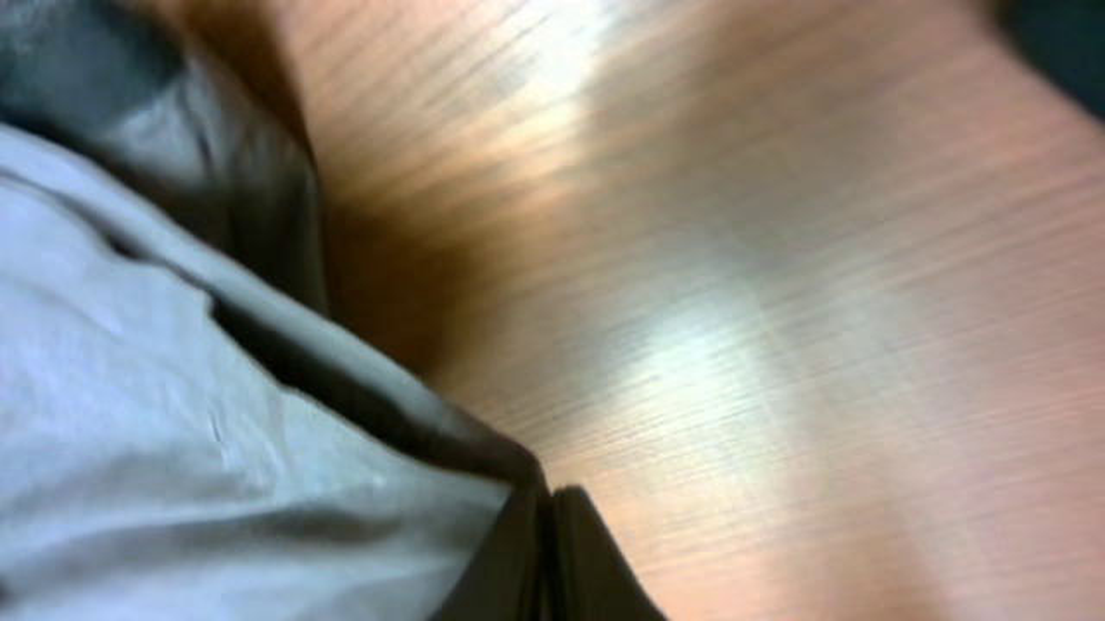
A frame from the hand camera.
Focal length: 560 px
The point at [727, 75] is 0.0 cm above the work surface.
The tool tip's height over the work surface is 7.8 cm.
